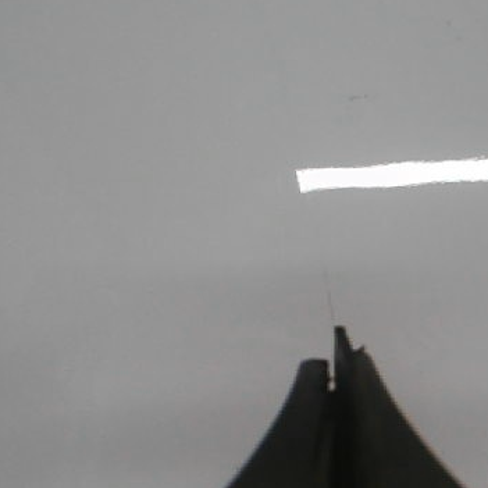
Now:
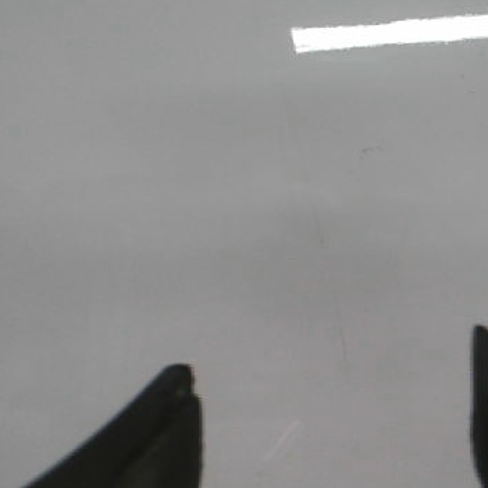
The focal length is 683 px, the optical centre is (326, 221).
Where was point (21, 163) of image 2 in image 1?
[1, 114]
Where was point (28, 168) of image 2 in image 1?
[7, 120]
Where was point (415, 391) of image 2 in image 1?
[409, 361]
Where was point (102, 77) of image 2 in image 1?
[89, 27]
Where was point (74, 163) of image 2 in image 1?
[54, 113]
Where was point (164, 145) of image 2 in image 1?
[147, 93]
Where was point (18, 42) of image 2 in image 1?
out of view
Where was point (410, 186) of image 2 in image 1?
[399, 133]
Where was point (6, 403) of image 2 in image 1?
out of view
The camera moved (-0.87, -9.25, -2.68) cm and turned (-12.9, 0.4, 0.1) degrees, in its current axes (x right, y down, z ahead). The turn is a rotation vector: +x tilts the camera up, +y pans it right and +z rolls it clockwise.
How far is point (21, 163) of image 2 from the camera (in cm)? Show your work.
Same point in image 1: (1, 114)
Lens distortion: small
Corrected for the turn = (1, 114) rotated by (12.9, -0.4, -0.1) degrees = (-26, -52)
Disparity in y = -52 - 163 = -215 px
Pixels from centre = -52 - 221 = -273 px
Depth = (focal length × move down - pixels from centre × move ahead) / disparity = (683 × (-9.25) - (-273) × (-2.68)) / (-215) = (-6317.75 - 731.64) / (-215) = -7049.39 / (-215) = 32.8 cm
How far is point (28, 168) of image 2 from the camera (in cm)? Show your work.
Same point in image 1: (7, 120)
Lens distortion: small
Corrected for the turn = (7, 120) rotated by (12.9, -0.4, -0.1) degrees = (-19, -45)
Disparity in y = -45 - 168 = -213 px
Pixels from centre = -45 - 221 = -266 px
Depth = (focal length × move down - pixels from centre × move ahead) / disparity = (683 × (-9.25) - (-266) × (-2.68)) / (-213) = (-6317.75 - 712.88) / (-213) = -7030.63 / (-213) = 33.0 cm
